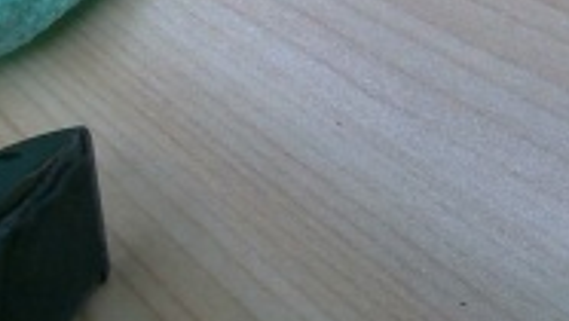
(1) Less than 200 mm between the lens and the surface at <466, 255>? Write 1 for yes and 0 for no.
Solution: 1
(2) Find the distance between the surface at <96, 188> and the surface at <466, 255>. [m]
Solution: 0.052
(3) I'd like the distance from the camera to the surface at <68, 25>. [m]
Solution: 0.120
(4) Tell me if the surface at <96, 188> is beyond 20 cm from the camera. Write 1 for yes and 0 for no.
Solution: 0
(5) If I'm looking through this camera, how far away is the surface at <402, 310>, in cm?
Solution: 9.5
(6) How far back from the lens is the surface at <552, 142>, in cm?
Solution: 10.2
